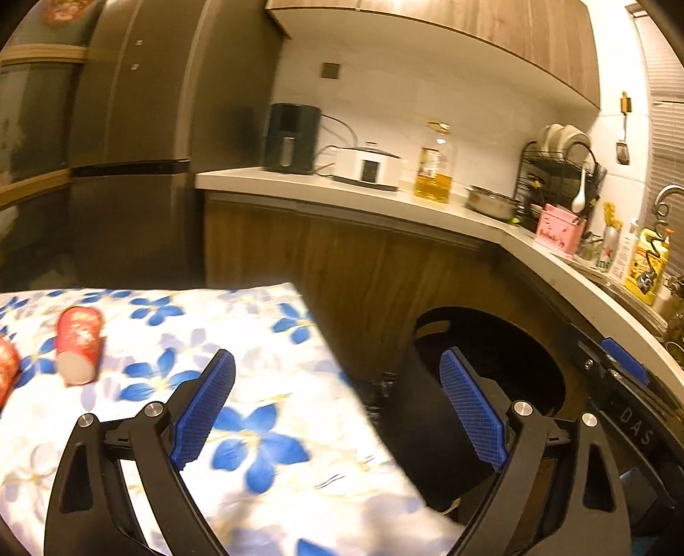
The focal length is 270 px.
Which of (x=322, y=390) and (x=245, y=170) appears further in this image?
(x=245, y=170)

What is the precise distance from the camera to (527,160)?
3.524ft

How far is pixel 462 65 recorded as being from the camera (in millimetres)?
947

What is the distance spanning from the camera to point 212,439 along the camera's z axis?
19.4 centimetres

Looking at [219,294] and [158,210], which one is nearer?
[219,294]

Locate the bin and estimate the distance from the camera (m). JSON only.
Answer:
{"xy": [509, 352], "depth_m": 0.354}

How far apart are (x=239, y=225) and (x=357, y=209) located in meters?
0.380

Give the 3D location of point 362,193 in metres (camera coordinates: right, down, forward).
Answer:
(0.058, -0.237, 0.735)

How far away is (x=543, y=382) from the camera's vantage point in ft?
0.907

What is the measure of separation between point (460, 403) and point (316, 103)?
1.366 metres

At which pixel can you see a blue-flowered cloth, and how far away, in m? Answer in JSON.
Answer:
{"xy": [251, 433], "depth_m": 0.217}

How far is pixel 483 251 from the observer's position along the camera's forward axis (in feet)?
2.550

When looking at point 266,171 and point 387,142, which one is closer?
point 266,171

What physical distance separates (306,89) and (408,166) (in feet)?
2.083

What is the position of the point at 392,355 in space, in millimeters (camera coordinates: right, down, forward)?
(189, 291, 975)

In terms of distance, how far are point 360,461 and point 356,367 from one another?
0.813 metres

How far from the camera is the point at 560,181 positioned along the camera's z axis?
978 mm

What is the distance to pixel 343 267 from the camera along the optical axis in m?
0.844

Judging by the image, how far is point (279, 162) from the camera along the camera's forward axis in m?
0.971
